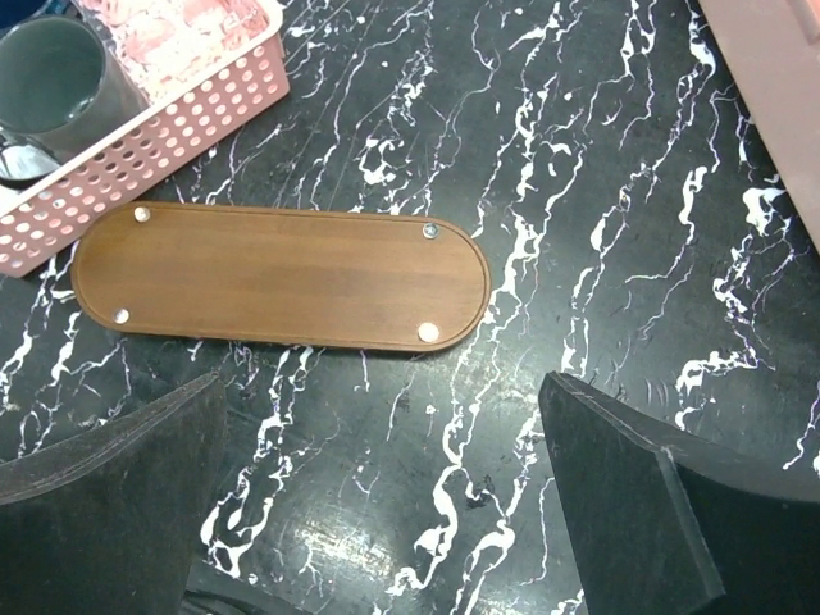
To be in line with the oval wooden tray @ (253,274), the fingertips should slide 9.1 cm to the left.
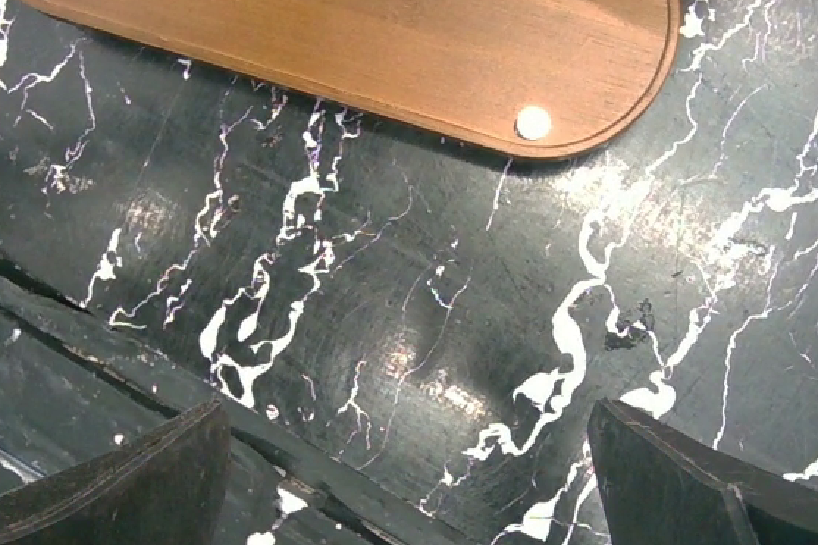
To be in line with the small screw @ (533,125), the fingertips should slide 5.5 cm to the right.
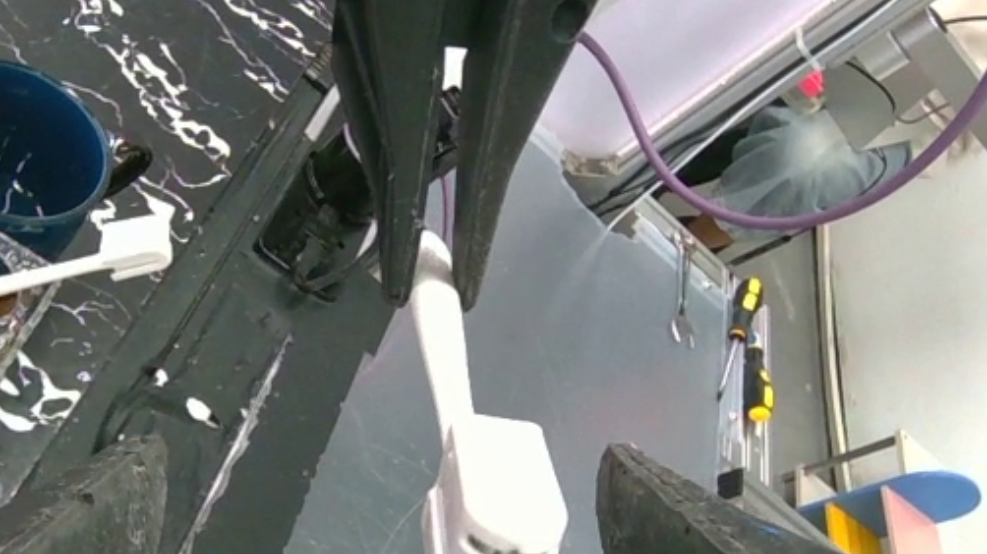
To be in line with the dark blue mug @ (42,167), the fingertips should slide 17.9 cm to the left.
